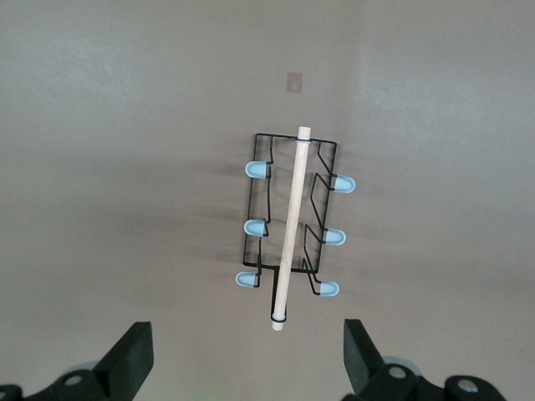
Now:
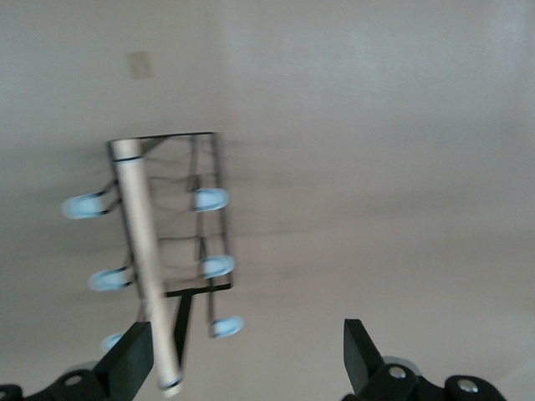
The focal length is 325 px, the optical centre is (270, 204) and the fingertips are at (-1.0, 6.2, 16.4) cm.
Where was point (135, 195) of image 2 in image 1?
[301, 166]
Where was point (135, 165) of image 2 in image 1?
[306, 146]
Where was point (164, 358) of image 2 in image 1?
[280, 298]
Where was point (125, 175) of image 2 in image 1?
[299, 151]
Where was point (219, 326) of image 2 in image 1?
[323, 287]
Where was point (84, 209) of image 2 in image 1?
[256, 171]
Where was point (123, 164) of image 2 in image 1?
[300, 143]
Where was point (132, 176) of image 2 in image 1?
[302, 153]
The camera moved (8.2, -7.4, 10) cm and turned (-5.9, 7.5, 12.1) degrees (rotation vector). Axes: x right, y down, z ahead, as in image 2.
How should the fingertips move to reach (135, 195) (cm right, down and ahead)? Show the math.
Match in image 1: (301, 166)
Lens distortion: small
With the camera's turn undone = (301, 166) rotated by (5.9, -7.5, -12.1) degrees = (246, 131)
Parallax in x = 246 - 135 = 111 px
Pixels from centre = 246 - 270 = -24 px
Depth = (focal length · move right - pixels from centre · move ahead) / parallax = (325 · 8.2 - (-24) · 10) / 111 = (2665 - (-240)) / 111 = 2905 / 111 = 26.2 cm
Right of the camera = (x - centre x) · depth / focal length = (135 - 270) · 26.2 / 325 = -10.9 cm
Down from the camera = (y - centre y) · depth / focal length = (195 - 204) · 26.2 / 325 = -0.7 cm
From the fingertips = (right, down, depth) - fingertips = (-10.9, -0.7, 26.2) - (-1.0, 6.2, 16.4) = (-9.9, -6.9, 9.8) cm
If I closed now, would that point be between the fingertips? no
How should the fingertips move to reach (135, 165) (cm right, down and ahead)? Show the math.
Match in image 1: (306, 146)
Lens distortion: small
With the camera's turn undone = (306, 146) rotated by (5.9, -7.5, -12.1) degrees = (247, 109)
Parallax in x = 247 - 135 = 112 px
Pixels from centre = 247 - 270 = -23 px
Depth = (focal length · move right - pixels from centre · move ahead) / parallax = (325 · 8.2 - (-23) · 10) / 112 = (2665 - (-230)) / 112 = 2895 / 112 = 25.8 cm
Right of the camera = (x - centre x) · depth / focal length = (135 - 270) · 25.8 / 325 = -10.7 cm
Down from the camera = (y - centre y) · depth / focal length = (165 - 204) · 25.8 / 325 = -3.1 cm
From the fingertips = (right, down, depth) - fingertips = (-10.7, -3.1, 25.8) - (-1.0, 6.2, 16.4) = (-9.7, -9.3, 9.4) cm
If I closed now, would that point be between the fingertips? no
